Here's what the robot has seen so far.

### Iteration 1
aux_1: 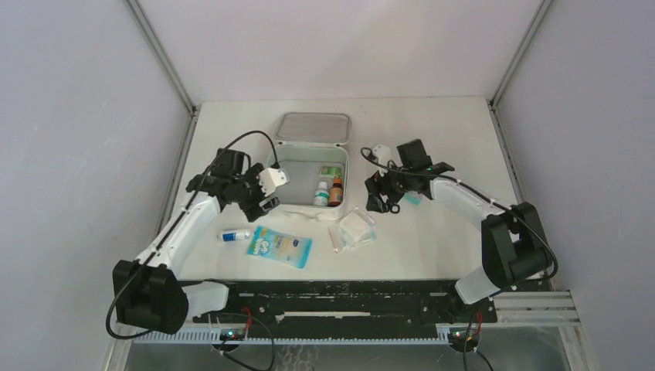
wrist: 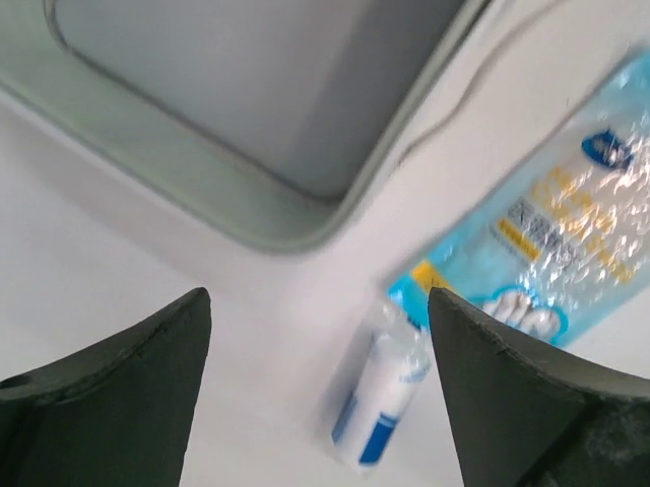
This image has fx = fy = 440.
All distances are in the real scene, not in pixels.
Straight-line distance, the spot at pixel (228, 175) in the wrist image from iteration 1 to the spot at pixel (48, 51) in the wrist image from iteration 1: 5in.

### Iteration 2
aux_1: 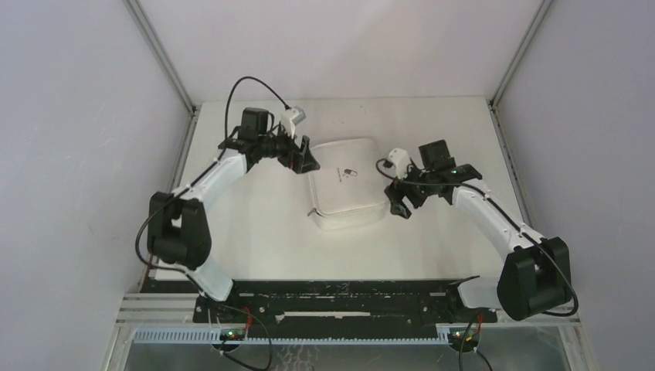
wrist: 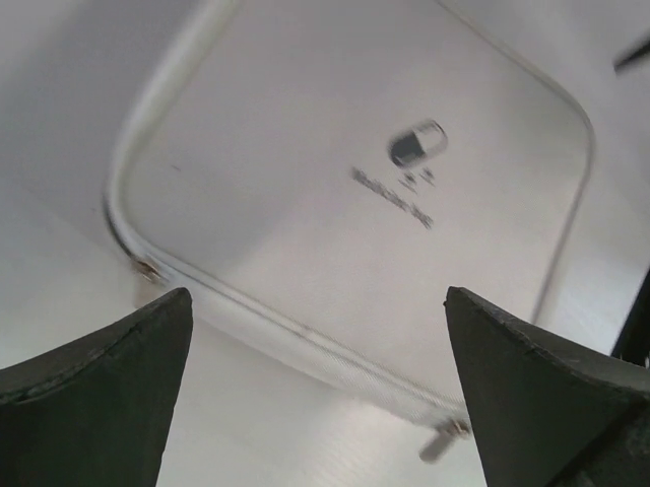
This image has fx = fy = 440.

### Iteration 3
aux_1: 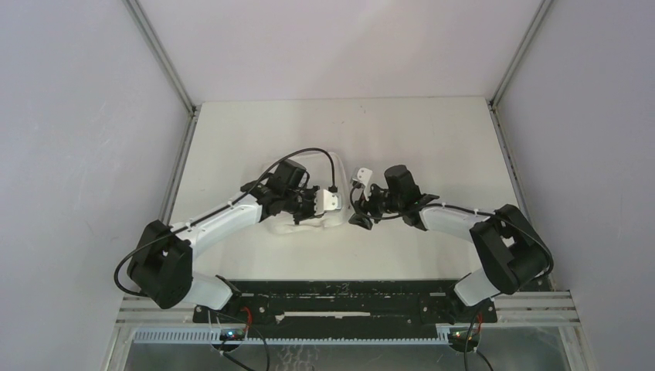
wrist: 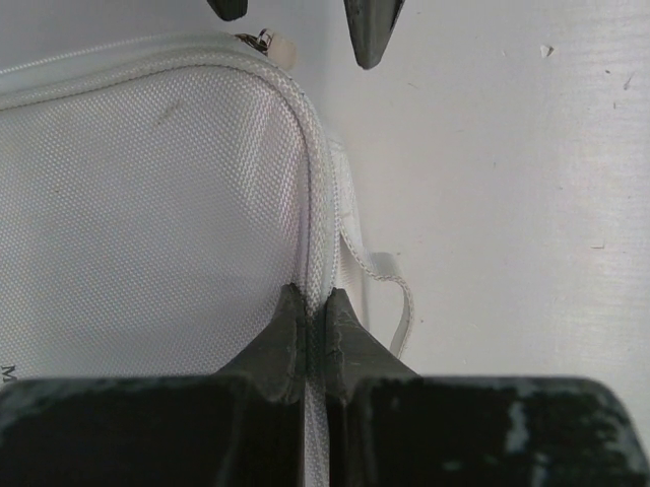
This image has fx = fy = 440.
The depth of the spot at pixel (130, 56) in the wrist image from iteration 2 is 11in.
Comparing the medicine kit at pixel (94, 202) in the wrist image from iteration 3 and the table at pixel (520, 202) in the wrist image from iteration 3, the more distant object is the table.
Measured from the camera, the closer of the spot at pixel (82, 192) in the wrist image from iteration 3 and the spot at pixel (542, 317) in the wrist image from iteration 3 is the spot at pixel (82, 192) in the wrist image from iteration 3.
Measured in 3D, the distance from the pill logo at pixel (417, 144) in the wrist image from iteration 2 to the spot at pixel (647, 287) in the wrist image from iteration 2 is 14in.
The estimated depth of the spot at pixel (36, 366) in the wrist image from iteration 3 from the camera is 7in.
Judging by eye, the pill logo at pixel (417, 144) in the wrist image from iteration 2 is 10in from the camera.
